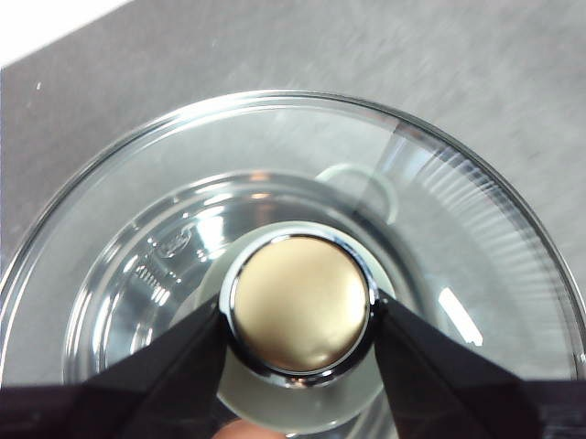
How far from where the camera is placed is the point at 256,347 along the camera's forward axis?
10.5 cm

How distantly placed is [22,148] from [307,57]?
1.188 feet

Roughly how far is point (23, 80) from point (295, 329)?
1.870ft

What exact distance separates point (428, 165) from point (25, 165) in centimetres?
44.2

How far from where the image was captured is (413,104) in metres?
0.532

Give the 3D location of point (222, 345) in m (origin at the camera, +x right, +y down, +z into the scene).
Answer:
(-0.022, 0.035, 0.115)

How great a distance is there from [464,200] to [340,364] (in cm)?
16.6

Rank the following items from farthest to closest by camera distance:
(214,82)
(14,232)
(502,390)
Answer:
1. (214,82)
2. (14,232)
3. (502,390)

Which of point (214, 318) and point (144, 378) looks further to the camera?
point (214, 318)

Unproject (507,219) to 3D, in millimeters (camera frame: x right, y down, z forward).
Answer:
(107, -1, 215)

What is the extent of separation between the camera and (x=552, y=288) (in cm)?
19.2

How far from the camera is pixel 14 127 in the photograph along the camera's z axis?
485mm

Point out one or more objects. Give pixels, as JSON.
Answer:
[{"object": "lid", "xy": [457, 237]}]

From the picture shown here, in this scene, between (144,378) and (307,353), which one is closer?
(144,378)

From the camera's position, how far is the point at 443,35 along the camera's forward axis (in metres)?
0.589

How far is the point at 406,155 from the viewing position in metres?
0.252

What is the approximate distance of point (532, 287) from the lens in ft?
0.725

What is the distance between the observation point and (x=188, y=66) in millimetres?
539
